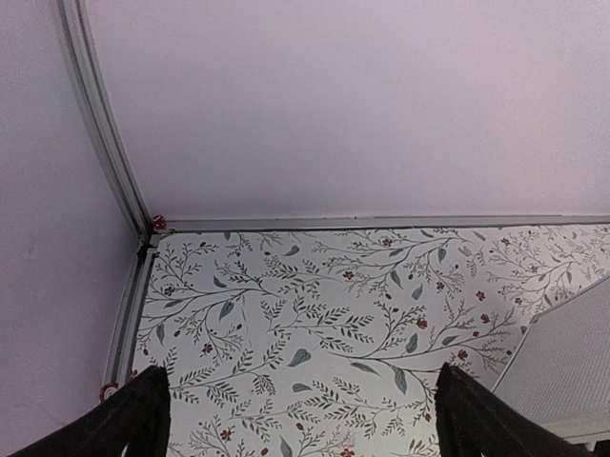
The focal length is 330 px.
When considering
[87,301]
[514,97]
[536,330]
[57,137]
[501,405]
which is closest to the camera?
[501,405]

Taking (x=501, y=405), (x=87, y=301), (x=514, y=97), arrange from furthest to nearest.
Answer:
(x=514, y=97) > (x=87, y=301) > (x=501, y=405)

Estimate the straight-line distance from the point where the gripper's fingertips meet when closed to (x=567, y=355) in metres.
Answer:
0.31

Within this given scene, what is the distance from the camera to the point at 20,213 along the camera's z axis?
0.791ft

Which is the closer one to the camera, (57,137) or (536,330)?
(57,137)

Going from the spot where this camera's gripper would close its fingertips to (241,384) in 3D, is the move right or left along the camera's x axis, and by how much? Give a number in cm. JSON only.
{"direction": "left", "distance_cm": 7.3}

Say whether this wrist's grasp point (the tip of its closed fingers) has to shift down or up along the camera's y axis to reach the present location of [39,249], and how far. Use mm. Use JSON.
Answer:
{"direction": "up", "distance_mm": 24}

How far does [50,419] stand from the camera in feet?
0.79

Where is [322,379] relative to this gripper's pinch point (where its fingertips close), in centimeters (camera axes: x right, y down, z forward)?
(2.4, 13.5, 26.7)

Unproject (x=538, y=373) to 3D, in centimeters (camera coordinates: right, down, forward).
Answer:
(25.0, 15.8, 25.4)

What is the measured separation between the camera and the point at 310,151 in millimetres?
456

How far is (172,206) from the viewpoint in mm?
518

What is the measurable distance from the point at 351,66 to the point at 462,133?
20.6 cm

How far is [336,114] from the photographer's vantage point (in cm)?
41.5

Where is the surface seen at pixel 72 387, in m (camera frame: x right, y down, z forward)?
(-0.284, 0.202, 0.298)

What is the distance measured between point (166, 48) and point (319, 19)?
183mm

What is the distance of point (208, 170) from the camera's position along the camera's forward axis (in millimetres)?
470

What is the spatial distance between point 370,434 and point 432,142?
0.41 metres

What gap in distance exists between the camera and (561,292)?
44.1cm

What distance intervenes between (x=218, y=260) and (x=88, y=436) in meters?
0.43

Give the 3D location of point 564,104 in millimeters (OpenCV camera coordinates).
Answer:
(429, -196, 386)

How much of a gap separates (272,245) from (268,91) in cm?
22.8

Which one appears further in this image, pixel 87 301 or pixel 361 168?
pixel 361 168

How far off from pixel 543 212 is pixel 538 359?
0.44 metres

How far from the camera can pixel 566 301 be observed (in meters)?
0.31

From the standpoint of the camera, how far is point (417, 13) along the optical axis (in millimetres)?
308

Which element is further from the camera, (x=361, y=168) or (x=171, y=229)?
(x=171, y=229)
